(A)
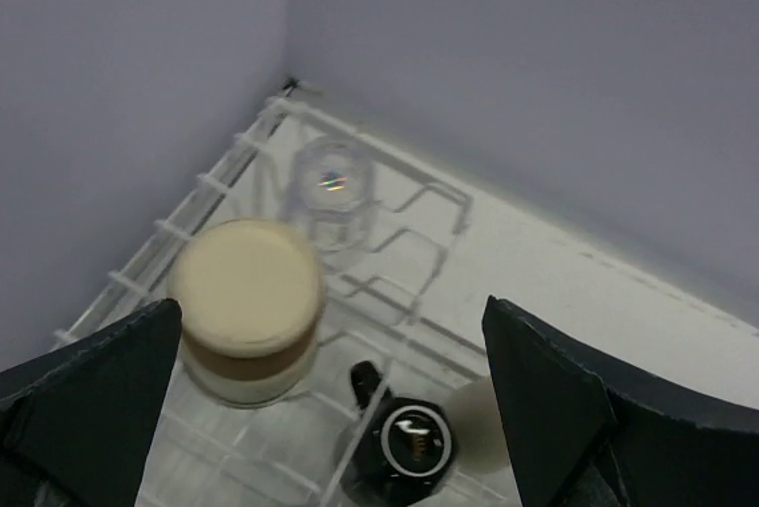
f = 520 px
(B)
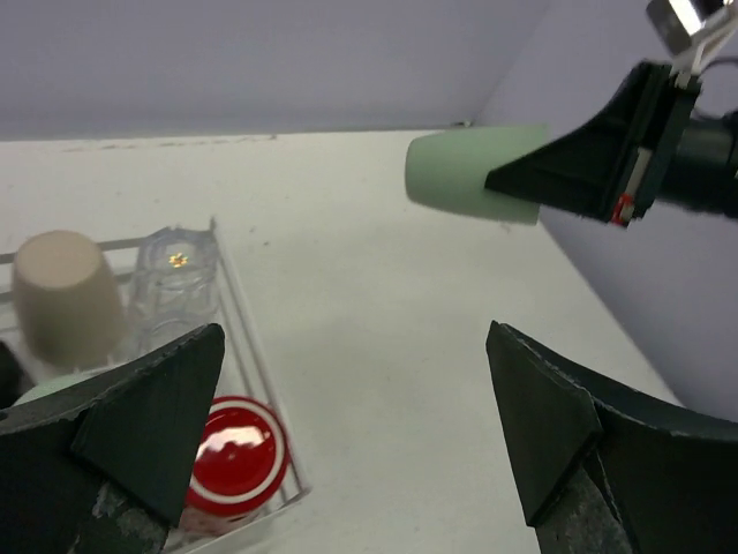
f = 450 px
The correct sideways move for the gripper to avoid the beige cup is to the right.
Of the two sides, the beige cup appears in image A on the left.
